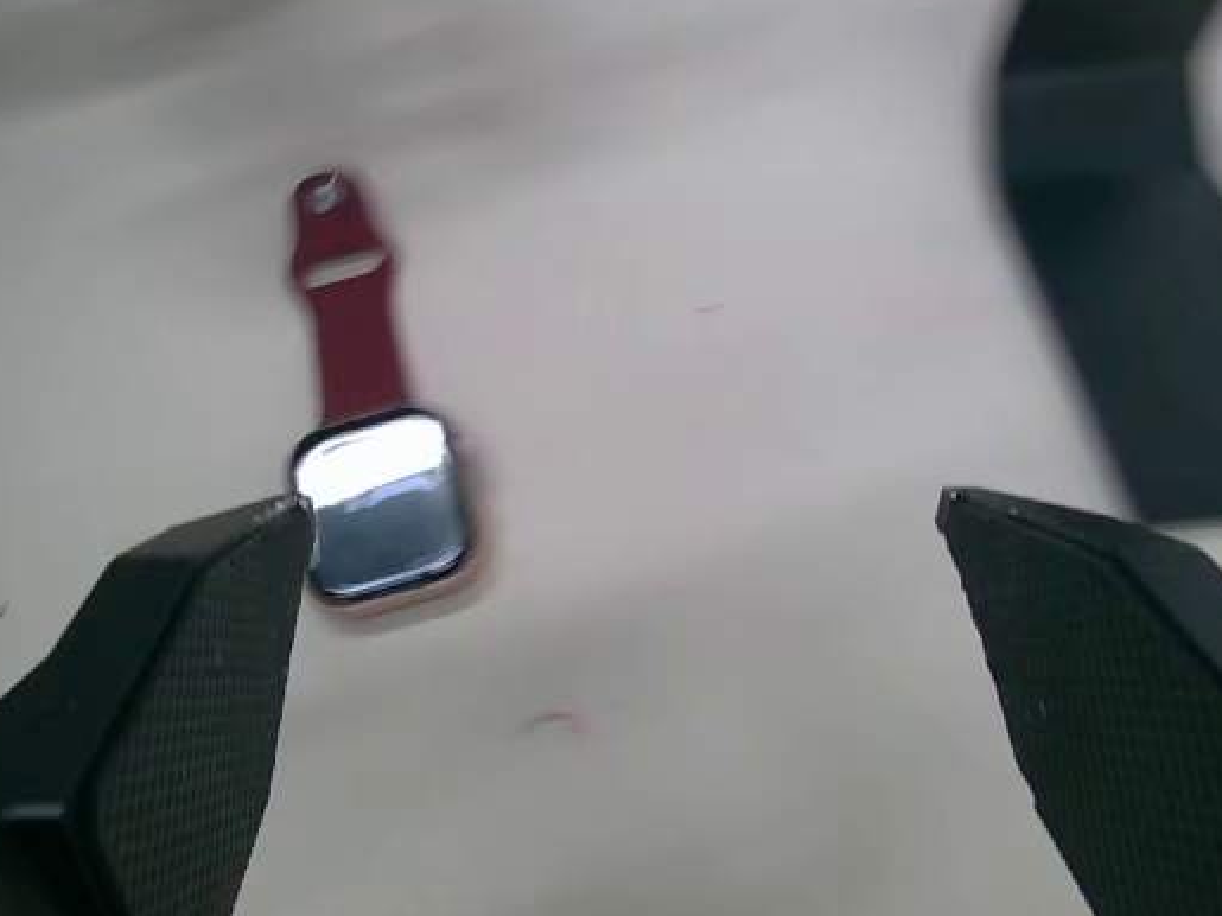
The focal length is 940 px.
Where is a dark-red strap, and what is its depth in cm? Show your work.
Position in the image: (361, 371)
Edges: (310, 302), (391, 285)
Size in the image = √((391 − 310)² + (302 − 285)²) = 83 px
Real size ≈ 2.0 cm
Depth = focal length × real size / size in the image = 940 × 2.0 / 83 = 22.7 cm
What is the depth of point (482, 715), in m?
0.157
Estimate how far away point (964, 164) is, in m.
0.229
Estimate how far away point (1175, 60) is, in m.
0.224
